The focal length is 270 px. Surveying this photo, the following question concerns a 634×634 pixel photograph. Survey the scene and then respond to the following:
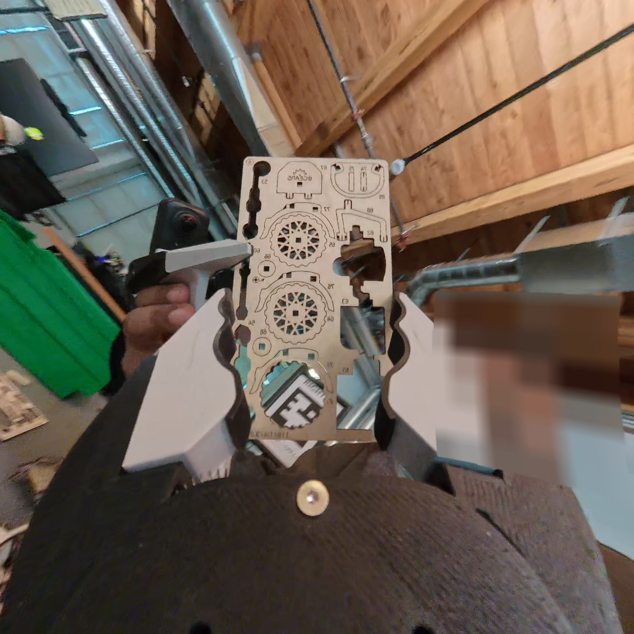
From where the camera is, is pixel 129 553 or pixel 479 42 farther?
pixel 479 42

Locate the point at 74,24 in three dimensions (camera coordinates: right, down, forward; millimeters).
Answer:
(-3728, -4506, 4095)

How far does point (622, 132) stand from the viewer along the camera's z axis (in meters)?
1.582

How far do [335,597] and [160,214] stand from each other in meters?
0.287

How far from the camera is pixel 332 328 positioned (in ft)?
0.481

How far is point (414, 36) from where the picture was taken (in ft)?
5.553

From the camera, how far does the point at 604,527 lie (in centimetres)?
103.2

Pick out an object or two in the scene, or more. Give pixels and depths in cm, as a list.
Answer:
- thin wooden parts sheet [363,219]: 15.9 cm
- green bin [44,308]: 38.4 cm

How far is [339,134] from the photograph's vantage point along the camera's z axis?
2.777 meters

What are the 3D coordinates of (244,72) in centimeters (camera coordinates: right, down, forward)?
(-65.0, -218.5, 237.4)

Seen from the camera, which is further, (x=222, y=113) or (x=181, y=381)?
(x=222, y=113)

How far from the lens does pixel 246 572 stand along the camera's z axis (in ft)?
0.136

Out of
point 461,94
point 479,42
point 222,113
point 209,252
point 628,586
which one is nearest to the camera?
point 209,252

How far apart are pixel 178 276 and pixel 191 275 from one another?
0.012 metres

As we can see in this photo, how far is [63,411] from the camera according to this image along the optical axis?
1.260ft

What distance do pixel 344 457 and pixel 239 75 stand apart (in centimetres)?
313.6

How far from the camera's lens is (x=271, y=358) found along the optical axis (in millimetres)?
143

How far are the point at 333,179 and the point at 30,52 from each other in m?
7.874
